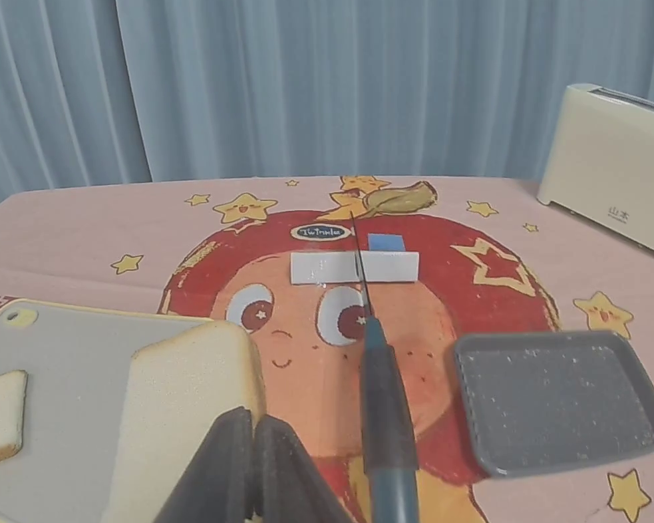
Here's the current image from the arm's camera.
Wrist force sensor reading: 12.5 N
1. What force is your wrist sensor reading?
Your wrist force sensor reads 12.5 N.
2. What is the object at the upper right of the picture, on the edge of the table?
A cream toaster
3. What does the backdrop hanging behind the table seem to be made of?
It seems to be made of blue fabric, like a curtain.
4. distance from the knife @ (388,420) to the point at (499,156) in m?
1.056 m
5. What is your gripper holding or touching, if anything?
It seems to be at a slice of bread
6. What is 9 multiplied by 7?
63
